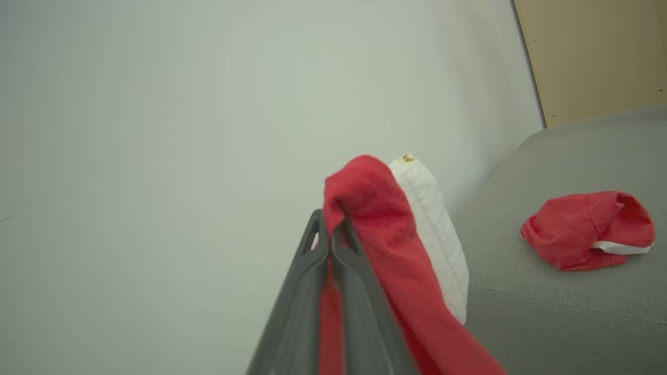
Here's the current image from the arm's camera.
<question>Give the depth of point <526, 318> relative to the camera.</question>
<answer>The depth is 44.3cm.</answer>
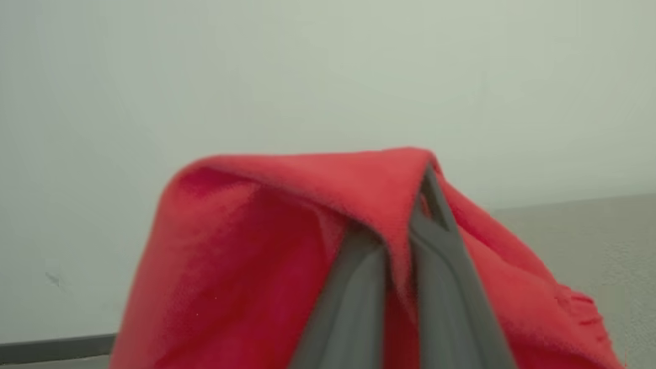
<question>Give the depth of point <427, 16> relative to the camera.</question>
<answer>The depth is 63.3cm.</answer>
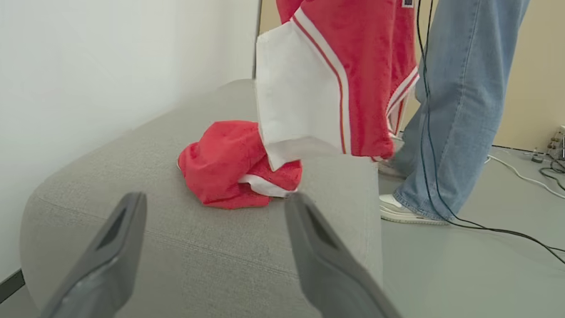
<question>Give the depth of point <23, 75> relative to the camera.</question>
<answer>The depth is 62.0cm.</answer>
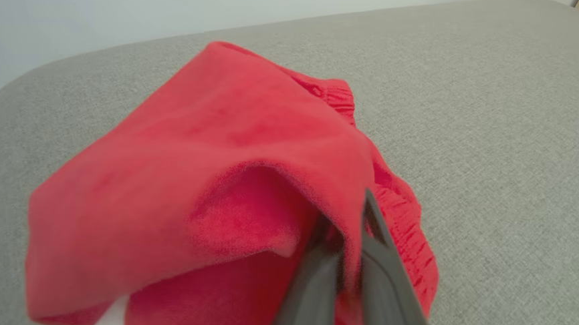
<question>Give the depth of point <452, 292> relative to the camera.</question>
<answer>The depth is 15.0cm.</answer>
